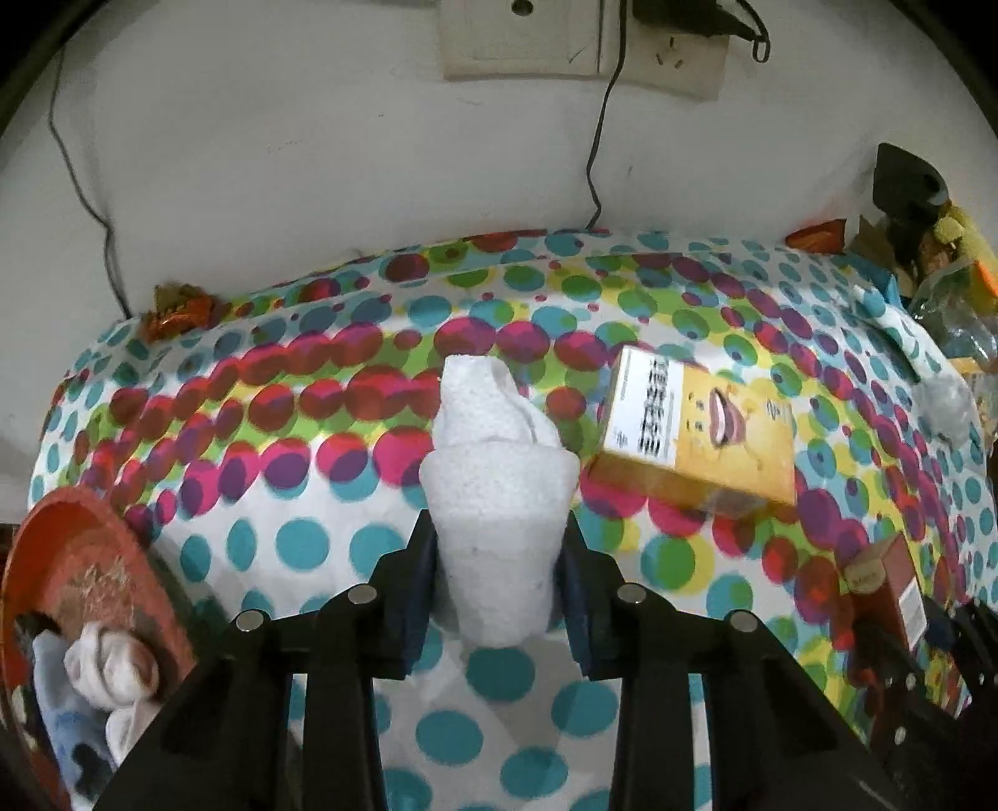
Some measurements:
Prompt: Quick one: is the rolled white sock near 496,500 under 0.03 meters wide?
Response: nope

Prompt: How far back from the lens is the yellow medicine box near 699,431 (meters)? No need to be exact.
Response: about 0.13 meters

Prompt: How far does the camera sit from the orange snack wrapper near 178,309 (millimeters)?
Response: about 205 millimeters

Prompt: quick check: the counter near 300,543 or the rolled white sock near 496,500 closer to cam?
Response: the rolled white sock

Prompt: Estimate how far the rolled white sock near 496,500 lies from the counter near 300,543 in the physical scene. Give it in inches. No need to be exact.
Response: about 4 inches

